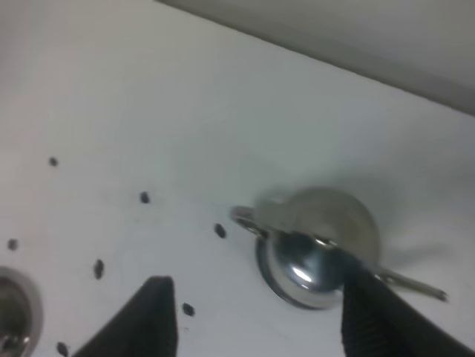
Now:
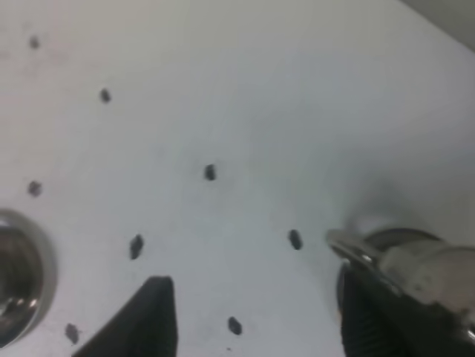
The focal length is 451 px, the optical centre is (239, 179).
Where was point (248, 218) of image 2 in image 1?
[180, 224]
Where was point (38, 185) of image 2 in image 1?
[15, 241]
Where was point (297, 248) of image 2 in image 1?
[223, 236]
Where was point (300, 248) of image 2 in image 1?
[225, 236]
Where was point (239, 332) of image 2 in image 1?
[192, 313]
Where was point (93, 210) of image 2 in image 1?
[60, 250]
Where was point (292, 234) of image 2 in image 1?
[217, 227]
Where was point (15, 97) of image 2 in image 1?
out of view
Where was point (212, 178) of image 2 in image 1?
[147, 201]
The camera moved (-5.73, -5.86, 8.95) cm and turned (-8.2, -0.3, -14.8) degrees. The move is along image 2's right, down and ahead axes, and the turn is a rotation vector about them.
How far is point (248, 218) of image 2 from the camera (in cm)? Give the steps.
In image 1: (180, 224)
Lens distortion: small
With the camera's turn undone = (180, 224) rotated by (8.2, 0.3, 14.8) degrees = (181, 144)
Shift in y = 144 - 218 = -74 px
Pixels from centre = 144 - 179 = -35 px
Depth = (focal length * move down - pixels from centre * move ahead) / shift = (451 * (-5.86) - (-35) * 8.95) / (-74) = (-2642.86 - (-313.25)) / (-74) = -2329.61 / (-74) = 31.5 cm
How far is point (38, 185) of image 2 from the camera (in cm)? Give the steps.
In image 1: (15, 241)
Lens distortion: small
With the camera's turn undone = (15, 241) rotated by (8.2, 0.3, 14.8) degrees = (18, 118)
Shift in y = 118 - 185 = -67 px
Pixels from centre = 118 - 179 = -61 px
Depth = (focal length * move down - pixels from centre * move ahead) / shift = (451 * (-5.86) - (-61) * 8.95) / (-67) = (-2642.86 - (-545.95)) / (-67) = -2096.91 / (-67) = 31.3 cm
